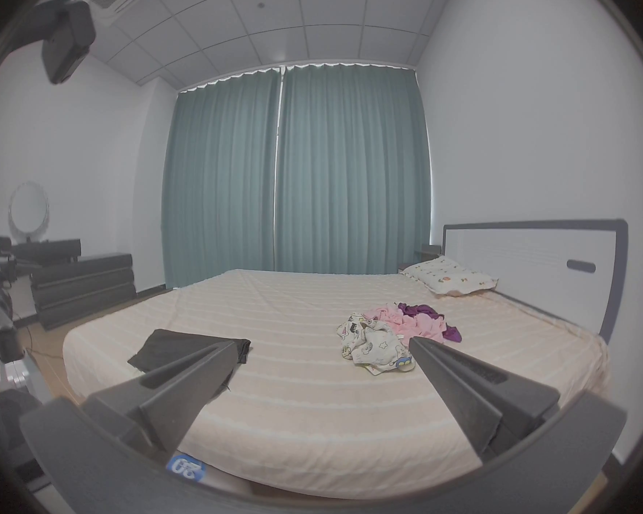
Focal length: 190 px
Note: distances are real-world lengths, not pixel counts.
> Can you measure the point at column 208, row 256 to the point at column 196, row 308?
approx. 1.53 meters
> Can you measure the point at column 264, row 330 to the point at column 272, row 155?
approx. 1.86 meters
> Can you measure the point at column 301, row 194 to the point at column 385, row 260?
approx. 1.14 meters
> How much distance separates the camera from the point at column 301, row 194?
approx. 1.91 meters
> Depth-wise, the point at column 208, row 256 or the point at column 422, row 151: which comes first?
the point at column 422, row 151
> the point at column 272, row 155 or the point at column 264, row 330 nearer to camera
the point at column 264, row 330
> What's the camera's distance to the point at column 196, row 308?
approx. 0.77 meters
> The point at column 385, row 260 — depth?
approx. 1.96 meters
